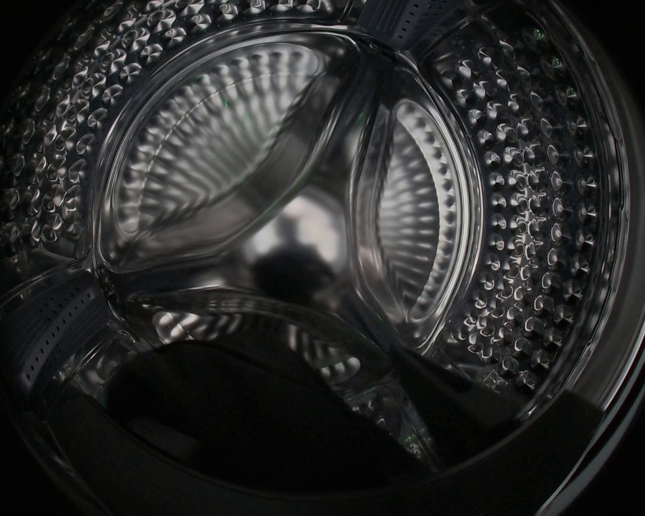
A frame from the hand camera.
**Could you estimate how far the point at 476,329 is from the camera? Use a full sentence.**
The photo places the point at 476,329 at a depth of 175 millimeters.

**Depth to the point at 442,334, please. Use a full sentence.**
The depth at the point at 442,334 is 220 millimeters.

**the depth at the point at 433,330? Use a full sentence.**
In this image, the depth of the point at 433,330 is roughly 226 millimeters.

